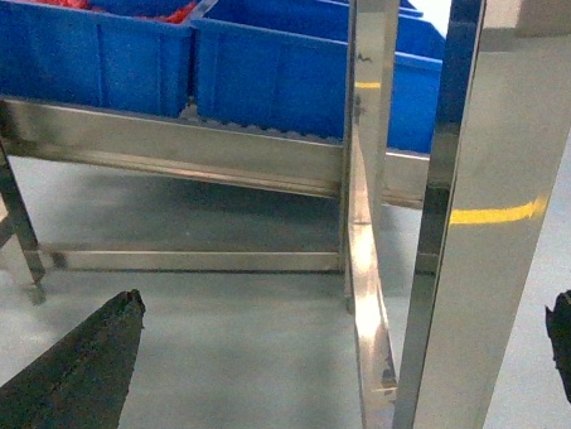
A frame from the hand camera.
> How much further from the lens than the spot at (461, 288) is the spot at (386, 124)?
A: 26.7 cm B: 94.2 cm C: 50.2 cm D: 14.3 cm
C
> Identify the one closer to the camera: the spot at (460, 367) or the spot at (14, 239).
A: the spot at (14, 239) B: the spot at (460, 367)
B
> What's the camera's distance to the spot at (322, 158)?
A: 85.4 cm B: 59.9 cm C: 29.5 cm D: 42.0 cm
A
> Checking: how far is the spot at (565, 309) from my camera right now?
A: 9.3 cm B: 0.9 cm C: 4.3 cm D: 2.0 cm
A
